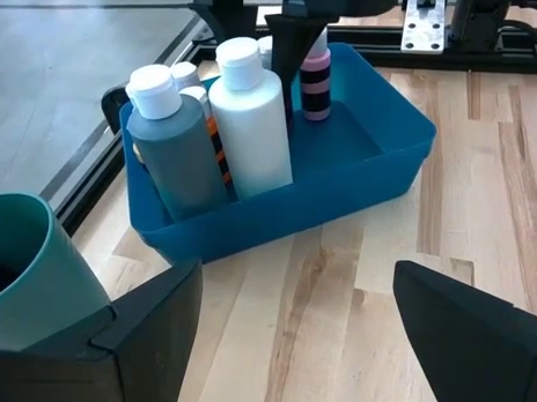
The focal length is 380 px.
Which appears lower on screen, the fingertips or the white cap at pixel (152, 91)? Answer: The fingertips are lower in the image.
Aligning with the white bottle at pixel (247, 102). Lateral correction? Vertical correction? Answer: Jog 0.022 metres to the left and 0.038 metres up.
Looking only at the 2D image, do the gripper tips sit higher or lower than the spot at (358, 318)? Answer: In the 2D image, the gripper tips appear higher than the spot at (358, 318).
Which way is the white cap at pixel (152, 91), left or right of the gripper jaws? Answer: Confirmed: left.
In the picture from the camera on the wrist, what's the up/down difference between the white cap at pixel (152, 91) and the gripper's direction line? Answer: Shift 0.046 metres up to line up.
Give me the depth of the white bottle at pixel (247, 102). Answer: Depth: 0.236 metres.
